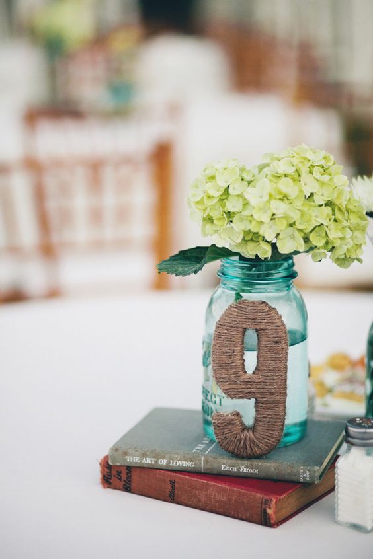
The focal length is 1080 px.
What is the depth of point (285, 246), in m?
0.944
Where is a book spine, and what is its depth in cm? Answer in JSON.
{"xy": [213, 464], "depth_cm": 96.5}
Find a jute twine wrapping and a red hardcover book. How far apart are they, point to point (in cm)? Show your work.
Jute twine wrapping: pixel (253, 382), depth ≈ 96.3 cm
Red hardcover book: pixel (219, 491), depth ≈ 95.0 cm
Offset in the image plane ≈ 10.0 cm
Depth offset = 96.3 − 95.0 = 1.3 cm
Total distance = √(offset in the image plane² + depth offset²) = √(10.0² + 1.3²) = 10.1 cm
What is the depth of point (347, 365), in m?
1.252
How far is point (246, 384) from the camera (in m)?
0.965
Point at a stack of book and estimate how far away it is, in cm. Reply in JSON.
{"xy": [217, 471], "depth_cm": 96.4}
